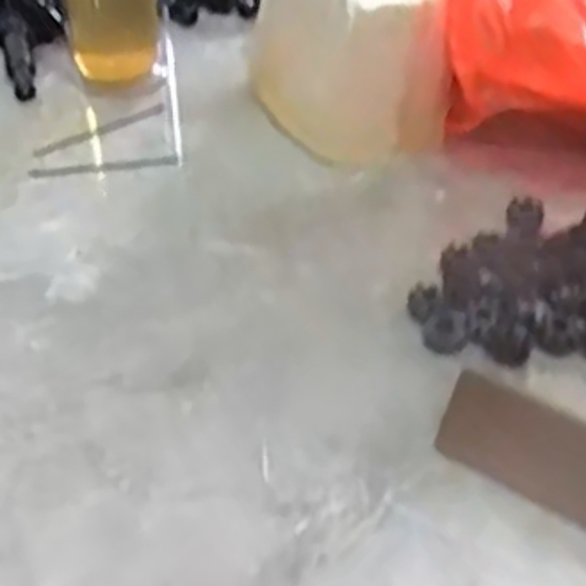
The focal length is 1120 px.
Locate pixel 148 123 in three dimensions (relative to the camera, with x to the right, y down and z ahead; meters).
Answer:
(-0.085, -0.100, 0.656)

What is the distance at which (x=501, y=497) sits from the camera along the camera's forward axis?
459mm

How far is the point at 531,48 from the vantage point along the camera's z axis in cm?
55.4

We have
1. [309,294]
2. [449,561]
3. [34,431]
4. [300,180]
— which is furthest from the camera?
[300,180]

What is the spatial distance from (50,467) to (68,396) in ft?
0.124

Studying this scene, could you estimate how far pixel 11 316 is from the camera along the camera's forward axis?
1.760 ft

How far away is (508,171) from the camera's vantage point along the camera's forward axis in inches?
24.33

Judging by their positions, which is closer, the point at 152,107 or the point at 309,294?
the point at 309,294

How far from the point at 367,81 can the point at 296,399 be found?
0.630 feet

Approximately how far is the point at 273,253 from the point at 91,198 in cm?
11.0

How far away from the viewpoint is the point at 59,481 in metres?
0.470

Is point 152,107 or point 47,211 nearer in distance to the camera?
point 47,211

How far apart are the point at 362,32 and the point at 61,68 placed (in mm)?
210

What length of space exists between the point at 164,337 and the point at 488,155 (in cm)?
21.7

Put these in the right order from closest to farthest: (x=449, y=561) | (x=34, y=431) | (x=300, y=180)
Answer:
(x=449, y=561), (x=34, y=431), (x=300, y=180)

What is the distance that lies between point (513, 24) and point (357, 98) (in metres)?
0.095

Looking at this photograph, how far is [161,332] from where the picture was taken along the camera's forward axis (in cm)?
53.1

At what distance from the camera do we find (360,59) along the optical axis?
589 millimetres

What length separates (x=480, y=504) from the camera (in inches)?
18.01

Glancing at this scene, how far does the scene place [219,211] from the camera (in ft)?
1.929

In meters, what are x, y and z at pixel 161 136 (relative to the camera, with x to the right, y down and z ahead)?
(-0.077, -0.091, 0.646)

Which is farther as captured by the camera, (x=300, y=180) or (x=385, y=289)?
(x=300, y=180)

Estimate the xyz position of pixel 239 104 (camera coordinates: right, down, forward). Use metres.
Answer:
(-0.032, -0.114, 0.668)
